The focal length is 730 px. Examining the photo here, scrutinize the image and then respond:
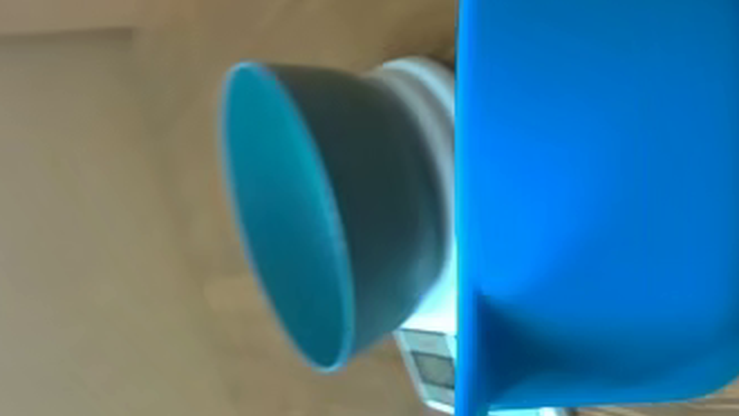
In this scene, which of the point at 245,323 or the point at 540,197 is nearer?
the point at 540,197

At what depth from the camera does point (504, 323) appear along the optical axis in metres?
0.091

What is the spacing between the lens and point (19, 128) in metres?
1.120

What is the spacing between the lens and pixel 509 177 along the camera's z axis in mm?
90

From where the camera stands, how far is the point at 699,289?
88mm

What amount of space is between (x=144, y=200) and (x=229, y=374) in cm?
29.9

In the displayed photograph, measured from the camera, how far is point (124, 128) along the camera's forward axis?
3.875 feet

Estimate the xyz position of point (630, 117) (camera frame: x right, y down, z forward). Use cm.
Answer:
(3.3, -1.2, 8.9)

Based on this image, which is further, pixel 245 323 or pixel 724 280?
pixel 245 323

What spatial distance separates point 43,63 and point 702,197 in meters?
1.184

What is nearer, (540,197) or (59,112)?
(540,197)

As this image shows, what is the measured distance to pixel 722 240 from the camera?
87 mm

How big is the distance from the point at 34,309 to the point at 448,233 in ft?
2.948

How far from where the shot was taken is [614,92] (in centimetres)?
9.0

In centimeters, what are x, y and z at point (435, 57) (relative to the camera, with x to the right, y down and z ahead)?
(3.9, -8.4, 41.4)

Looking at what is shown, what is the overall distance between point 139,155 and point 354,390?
0.662 m

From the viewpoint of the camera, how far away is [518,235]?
9.0 cm

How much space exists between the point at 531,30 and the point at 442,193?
0.880 feet

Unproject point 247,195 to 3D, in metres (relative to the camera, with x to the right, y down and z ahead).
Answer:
(-0.073, -0.007, 0.467)

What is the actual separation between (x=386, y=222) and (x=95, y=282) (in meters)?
0.903

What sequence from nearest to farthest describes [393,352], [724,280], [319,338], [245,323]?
1. [724,280]
2. [319,338]
3. [393,352]
4. [245,323]

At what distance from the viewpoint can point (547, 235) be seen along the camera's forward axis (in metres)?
0.089

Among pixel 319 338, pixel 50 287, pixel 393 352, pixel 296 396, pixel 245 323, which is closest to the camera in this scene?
pixel 319 338
